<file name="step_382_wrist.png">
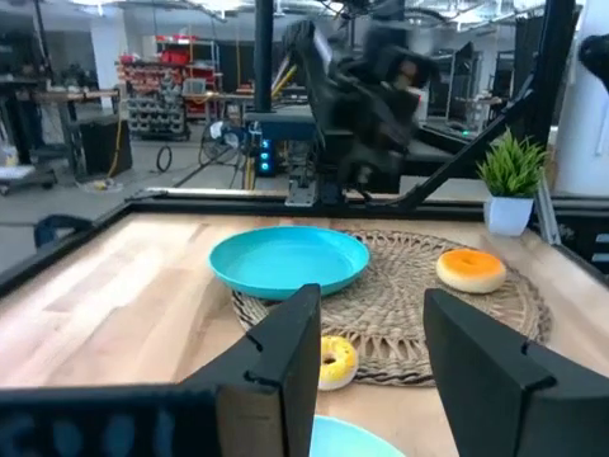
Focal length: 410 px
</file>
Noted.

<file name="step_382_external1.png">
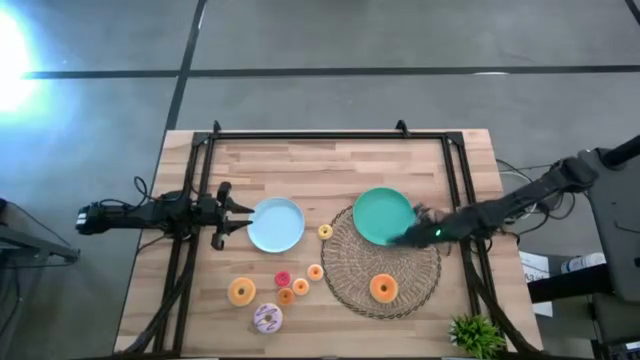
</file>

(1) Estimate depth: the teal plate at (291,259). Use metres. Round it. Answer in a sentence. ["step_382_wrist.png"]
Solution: The distance between the lens and the teal plate at (291,259) is 0.50 meters.
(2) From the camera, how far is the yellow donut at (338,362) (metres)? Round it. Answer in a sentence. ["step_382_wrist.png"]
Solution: The yellow donut at (338,362) appears at a camera distance of 0.32 meters.
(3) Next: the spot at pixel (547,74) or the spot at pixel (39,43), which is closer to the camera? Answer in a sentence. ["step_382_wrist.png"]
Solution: Of the spot at pixel (547,74) and the spot at pixel (39,43), the shallower in depth is the spot at pixel (547,74).
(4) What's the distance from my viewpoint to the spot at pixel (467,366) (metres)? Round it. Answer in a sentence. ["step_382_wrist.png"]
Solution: The spot at pixel (467,366) lies at roughly 0.08 meters from the camera.
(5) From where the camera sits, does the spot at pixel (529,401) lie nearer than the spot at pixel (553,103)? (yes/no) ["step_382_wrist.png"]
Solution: Yes.
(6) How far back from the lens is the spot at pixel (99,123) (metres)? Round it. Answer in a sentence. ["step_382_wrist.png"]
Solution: From where the picture was taken, the spot at pixel (99,123) is about 3.54 meters away.
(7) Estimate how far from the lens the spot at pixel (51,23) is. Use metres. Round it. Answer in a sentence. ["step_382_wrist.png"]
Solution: From the lens, the spot at pixel (51,23) is about 3.98 meters away.
